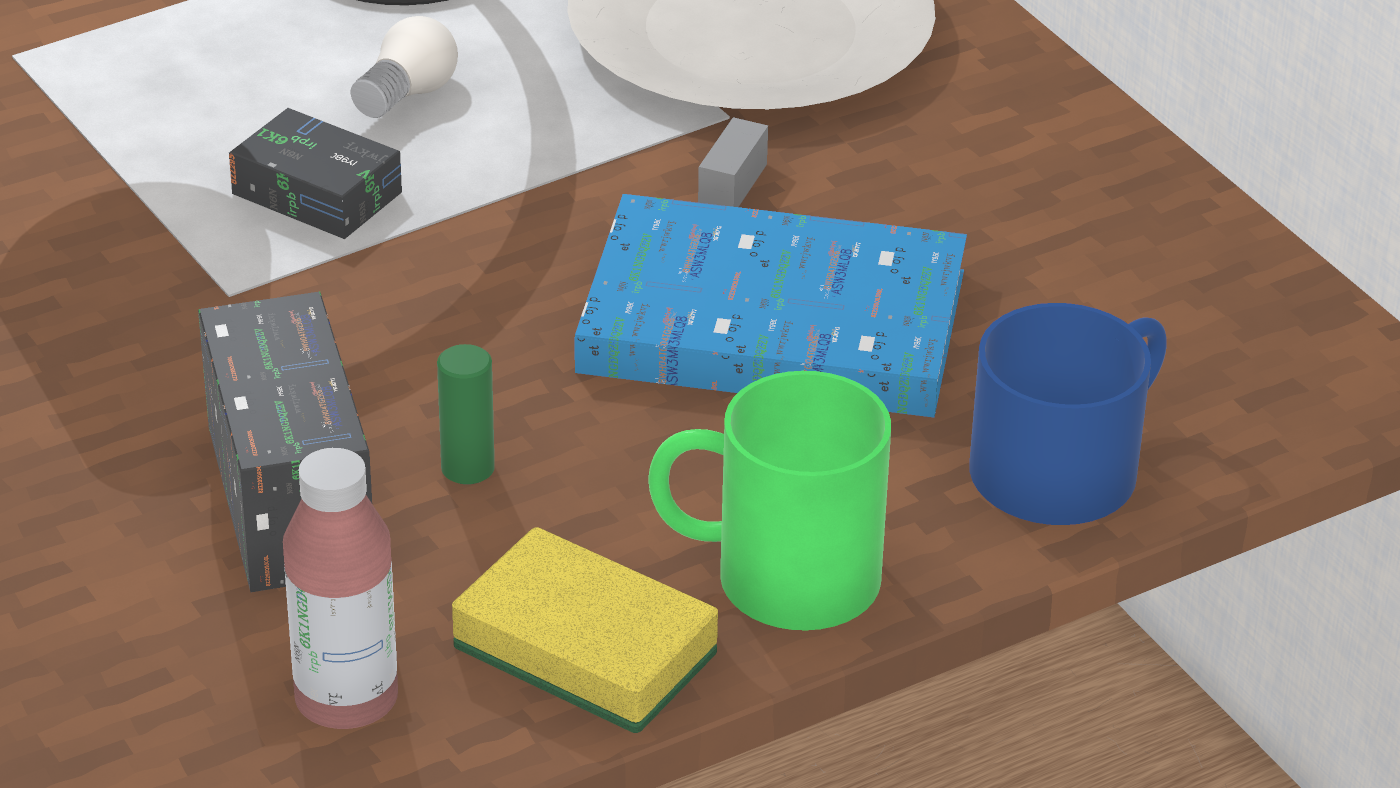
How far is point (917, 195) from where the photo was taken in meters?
1.995

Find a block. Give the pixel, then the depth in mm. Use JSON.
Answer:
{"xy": [733, 163], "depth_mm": 1969}

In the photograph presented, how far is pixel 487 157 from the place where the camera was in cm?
201.5

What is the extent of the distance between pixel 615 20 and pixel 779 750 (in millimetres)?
632

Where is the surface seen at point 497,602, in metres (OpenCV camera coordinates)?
(-0.097, 0.100, 1.674)

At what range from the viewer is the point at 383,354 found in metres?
1.871

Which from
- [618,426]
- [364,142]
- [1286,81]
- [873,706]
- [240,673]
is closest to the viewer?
[240,673]

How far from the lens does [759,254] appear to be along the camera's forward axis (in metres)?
1.905

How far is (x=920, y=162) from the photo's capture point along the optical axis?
2021mm

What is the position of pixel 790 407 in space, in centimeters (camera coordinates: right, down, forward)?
(4.4, 0.7, 171.7)

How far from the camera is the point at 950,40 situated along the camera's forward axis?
2.123 meters

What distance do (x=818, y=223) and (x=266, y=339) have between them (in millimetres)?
341

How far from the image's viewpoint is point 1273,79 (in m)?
2.249

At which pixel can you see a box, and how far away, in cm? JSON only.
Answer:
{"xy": [273, 415], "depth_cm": 170.4}

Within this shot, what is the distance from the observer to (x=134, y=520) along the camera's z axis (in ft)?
5.780

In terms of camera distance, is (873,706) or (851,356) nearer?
(851,356)

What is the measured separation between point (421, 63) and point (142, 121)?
6.56 inches

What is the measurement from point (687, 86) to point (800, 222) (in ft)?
0.537

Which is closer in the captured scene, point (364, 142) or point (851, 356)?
point (851, 356)
